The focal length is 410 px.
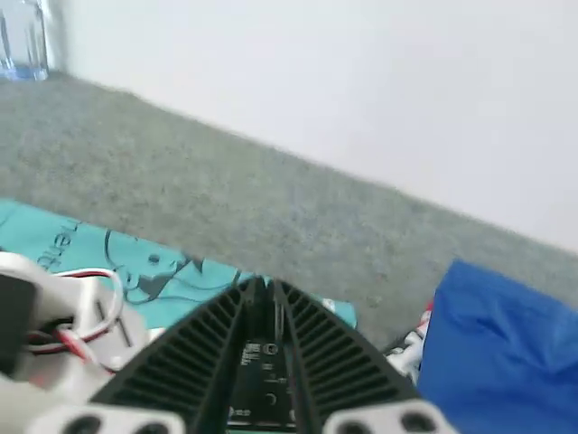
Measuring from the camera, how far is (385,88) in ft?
1.73

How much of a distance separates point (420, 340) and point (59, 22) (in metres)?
0.66

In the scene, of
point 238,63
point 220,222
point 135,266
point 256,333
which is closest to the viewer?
point 256,333

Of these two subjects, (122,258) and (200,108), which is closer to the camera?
(122,258)

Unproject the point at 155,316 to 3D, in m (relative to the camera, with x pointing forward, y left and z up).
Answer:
(0.350, 0.121, -0.085)

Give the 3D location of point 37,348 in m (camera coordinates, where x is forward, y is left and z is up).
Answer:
(0.134, 0.085, -0.043)

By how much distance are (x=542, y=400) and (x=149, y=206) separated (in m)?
0.41

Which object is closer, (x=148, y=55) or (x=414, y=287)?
(x=414, y=287)

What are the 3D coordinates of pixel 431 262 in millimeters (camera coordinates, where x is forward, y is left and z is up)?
(506, -167, -56)

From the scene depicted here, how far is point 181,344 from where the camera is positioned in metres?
0.10

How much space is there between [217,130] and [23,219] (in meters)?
0.31

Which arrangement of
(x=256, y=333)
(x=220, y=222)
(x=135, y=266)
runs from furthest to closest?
(x=220, y=222), (x=135, y=266), (x=256, y=333)

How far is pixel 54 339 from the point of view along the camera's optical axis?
0.465ft

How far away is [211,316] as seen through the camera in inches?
4.26

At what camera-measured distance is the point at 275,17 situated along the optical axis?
1.704ft

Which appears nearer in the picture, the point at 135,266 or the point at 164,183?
the point at 135,266

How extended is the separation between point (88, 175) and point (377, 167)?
38.0 centimetres

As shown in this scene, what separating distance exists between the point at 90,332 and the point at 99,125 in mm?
508

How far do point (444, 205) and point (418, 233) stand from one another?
8.0 cm

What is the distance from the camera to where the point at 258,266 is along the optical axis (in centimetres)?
43.0

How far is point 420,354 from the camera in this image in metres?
0.33

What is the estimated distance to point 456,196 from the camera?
0.58 metres

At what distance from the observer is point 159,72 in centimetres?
61.1
